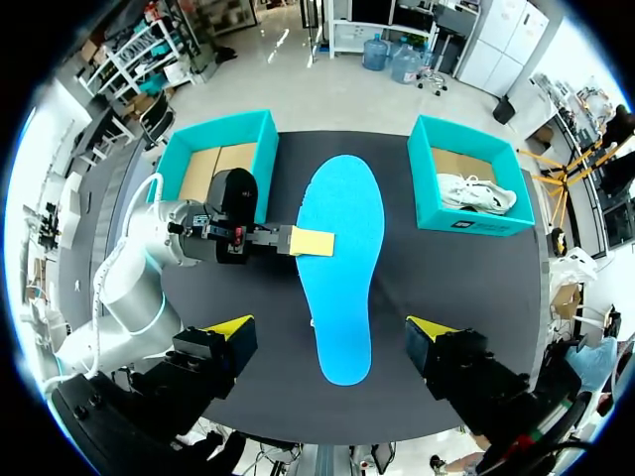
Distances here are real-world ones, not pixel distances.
**Question:** How far is point (321, 233) from point (176, 241)? Tell me briefly.
**Answer:** Somewhere around 7.4 inches.

**Question:** How far is point (314, 105) from point (450, 321)? Tell me briefly.
**Answer:** Somewhere around 76.2 inches.

**Question:** How far is point (404, 370) from point (440, 89)? Tell me briefly.
**Answer:** Somewhere around 106.2 inches.

**Question:** Depth of point (440, 89) from the viewer? Tell me briefly.
**Answer:** Close to 66.5 inches.

**Question:** Could you estimate how far point (321, 233) is from the camera? Tell me briefly.
**Answer:** 7.6 inches.

